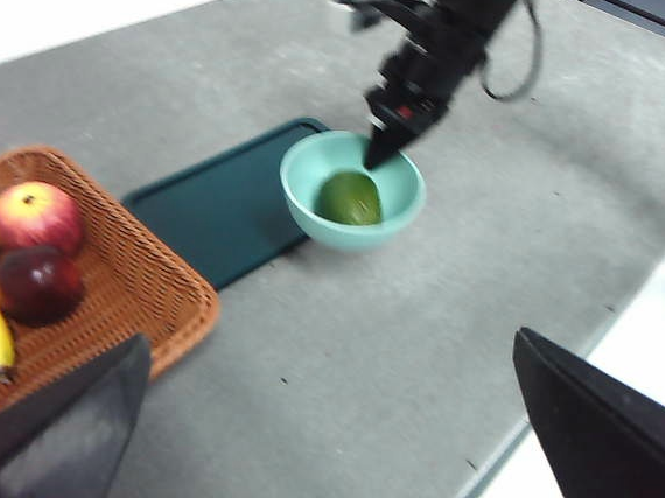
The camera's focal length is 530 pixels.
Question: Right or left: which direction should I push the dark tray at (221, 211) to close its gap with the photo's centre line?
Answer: Right.

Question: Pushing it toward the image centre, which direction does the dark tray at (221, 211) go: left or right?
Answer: Right.

